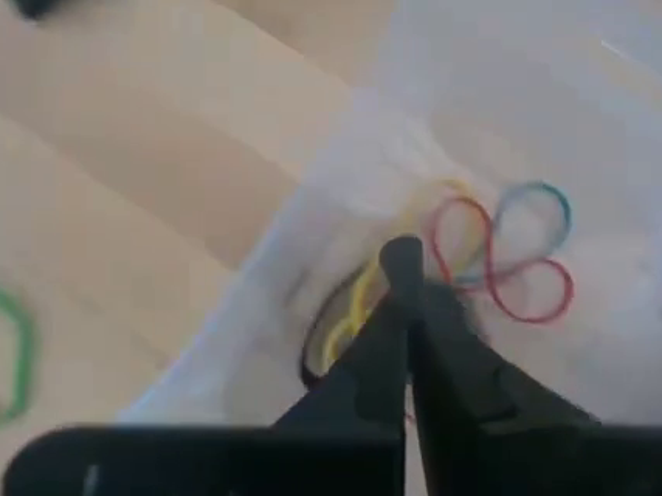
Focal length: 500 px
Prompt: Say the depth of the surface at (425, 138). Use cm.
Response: 20.5 centimeters.

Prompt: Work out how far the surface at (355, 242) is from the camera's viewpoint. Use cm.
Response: 20.9 centimeters.

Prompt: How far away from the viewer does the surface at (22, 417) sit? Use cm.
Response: 23.0 centimeters.

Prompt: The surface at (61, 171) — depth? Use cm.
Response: 22.6 centimeters.

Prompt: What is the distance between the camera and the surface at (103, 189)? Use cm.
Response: 22.4 centimeters.

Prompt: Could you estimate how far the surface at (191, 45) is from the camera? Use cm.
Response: 21.8 centimeters.

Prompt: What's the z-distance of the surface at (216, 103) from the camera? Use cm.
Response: 21.7 centimeters.

